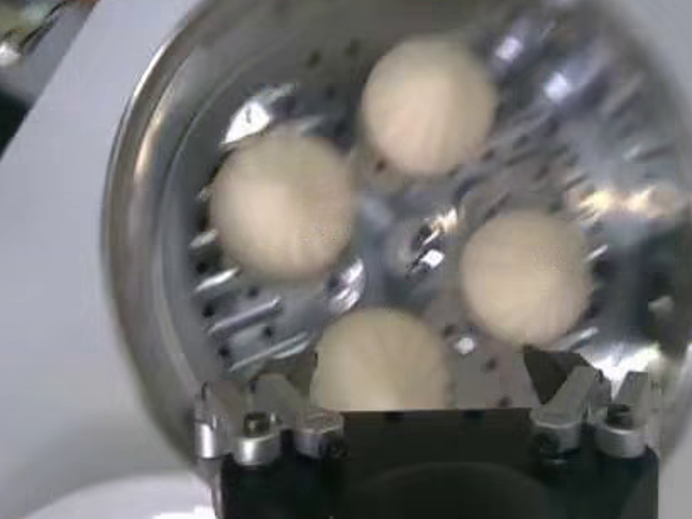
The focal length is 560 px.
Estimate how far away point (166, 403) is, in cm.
22.0
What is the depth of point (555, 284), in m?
0.286
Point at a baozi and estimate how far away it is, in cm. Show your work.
Location: (430, 103)
Edges: (428, 36), (428, 174)
Size in the image = 174 - 36 = 138 px
Real size ≈ 7.7 cm
Distance from the camera = focal length · real size / size in the image = 560 · 7.7 / 138 = 31.2 cm
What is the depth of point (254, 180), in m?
0.266
